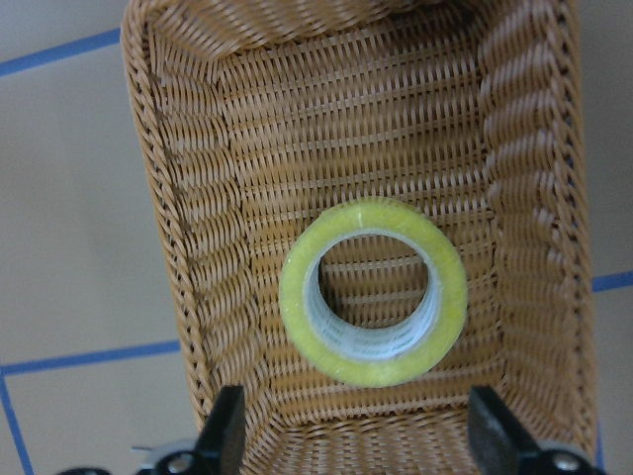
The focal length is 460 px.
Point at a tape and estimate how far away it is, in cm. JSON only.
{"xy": [392, 355], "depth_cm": 28.7}
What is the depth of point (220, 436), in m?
0.118
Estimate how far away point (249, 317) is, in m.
0.331
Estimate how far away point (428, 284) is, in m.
0.308
